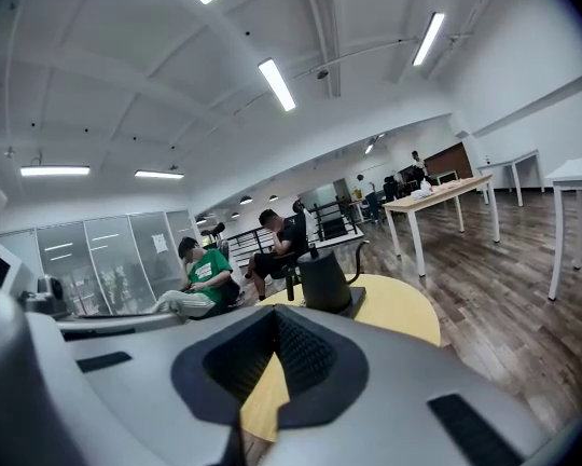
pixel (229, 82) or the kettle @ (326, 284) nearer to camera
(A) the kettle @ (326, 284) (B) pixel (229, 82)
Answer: (A) the kettle @ (326, 284)
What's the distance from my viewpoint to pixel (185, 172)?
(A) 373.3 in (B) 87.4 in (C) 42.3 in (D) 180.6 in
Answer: (D) 180.6 in
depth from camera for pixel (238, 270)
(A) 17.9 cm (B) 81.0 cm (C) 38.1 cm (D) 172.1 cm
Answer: (D) 172.1 cm
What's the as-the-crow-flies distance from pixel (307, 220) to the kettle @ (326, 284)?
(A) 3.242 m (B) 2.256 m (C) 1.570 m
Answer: (C) 1.570 m
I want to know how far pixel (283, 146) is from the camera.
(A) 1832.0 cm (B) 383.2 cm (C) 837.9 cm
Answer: (B) 383.2 cm
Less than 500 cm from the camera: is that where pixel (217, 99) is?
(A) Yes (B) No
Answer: (A) Yes
